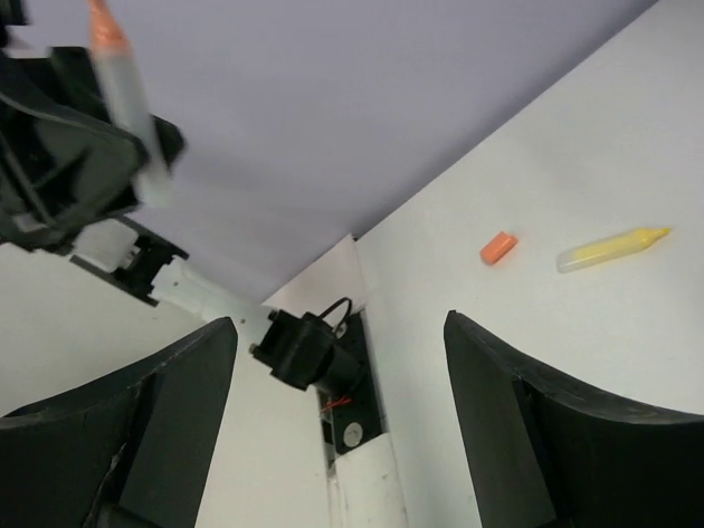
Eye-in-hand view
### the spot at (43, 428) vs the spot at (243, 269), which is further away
the spot at (243, 269)

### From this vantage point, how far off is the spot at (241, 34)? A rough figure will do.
57 centimetres

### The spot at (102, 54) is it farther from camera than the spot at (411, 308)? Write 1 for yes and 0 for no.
0

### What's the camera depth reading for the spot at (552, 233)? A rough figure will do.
50 centimetres

